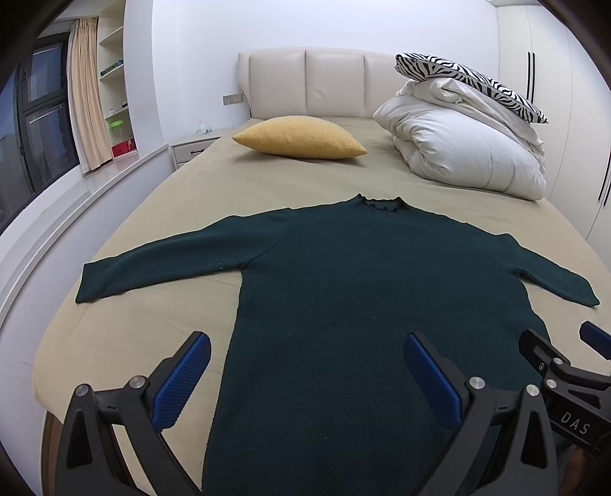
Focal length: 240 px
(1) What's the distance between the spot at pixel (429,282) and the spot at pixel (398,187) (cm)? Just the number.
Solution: 33.2
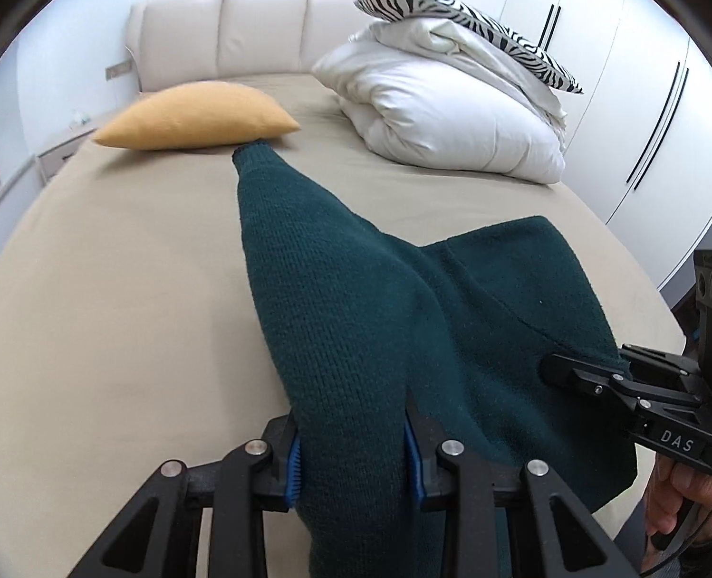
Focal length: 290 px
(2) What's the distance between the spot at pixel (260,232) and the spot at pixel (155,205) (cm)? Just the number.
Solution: 34.7
